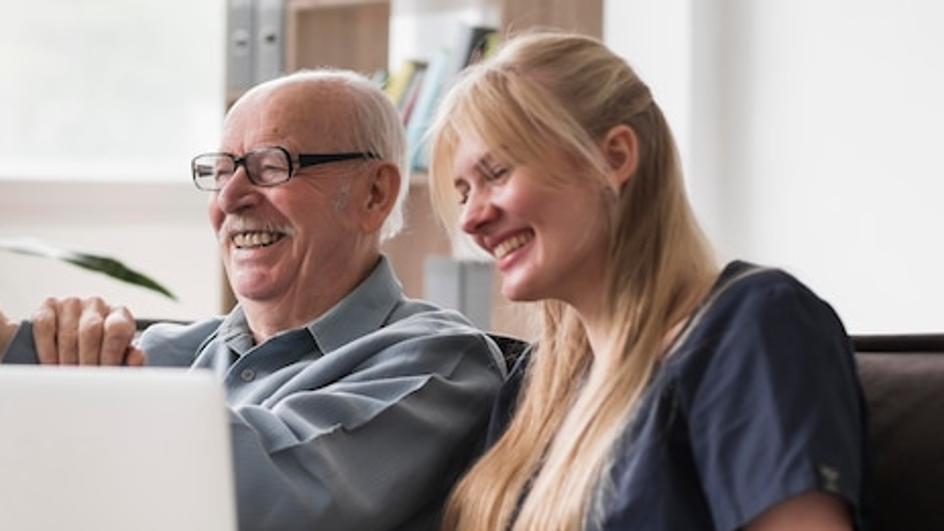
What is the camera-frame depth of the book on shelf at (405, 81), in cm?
429.3
